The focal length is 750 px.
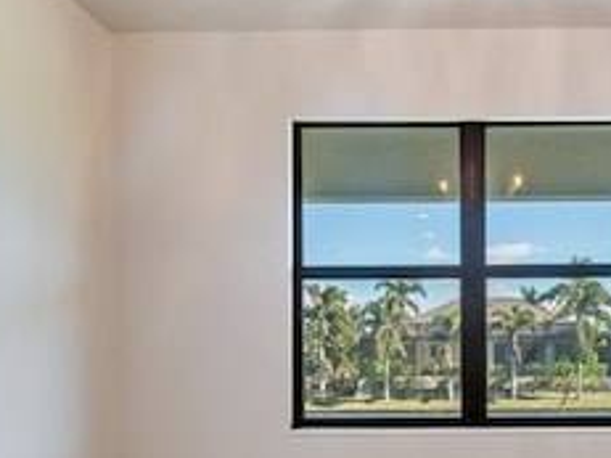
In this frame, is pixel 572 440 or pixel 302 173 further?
pixel 302 173

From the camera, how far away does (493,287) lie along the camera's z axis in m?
3.46

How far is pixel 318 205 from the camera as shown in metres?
3.71

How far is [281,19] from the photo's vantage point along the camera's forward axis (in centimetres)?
360

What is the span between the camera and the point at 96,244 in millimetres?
3612

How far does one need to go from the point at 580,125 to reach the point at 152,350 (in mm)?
2248

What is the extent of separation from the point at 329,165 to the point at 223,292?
2.56 feet

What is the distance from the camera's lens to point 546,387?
11.0 ft

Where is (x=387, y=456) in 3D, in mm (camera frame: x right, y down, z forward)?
(371, 1044, 3344)

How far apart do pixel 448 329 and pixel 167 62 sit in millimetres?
1763

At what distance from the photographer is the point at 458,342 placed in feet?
11.4

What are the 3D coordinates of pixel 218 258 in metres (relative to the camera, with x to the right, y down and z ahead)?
(-0.37, 0.15, 3.64)

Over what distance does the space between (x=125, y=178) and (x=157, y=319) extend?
65 centimetres

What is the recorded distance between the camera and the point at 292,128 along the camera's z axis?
145 inches

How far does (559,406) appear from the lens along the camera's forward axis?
330 cm

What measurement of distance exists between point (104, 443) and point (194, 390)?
0.44 meters

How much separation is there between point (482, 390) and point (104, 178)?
1961 mm

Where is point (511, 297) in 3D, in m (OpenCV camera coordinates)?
(0.97, 0.32, 3.45)

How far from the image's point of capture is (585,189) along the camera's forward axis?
3.45 meters
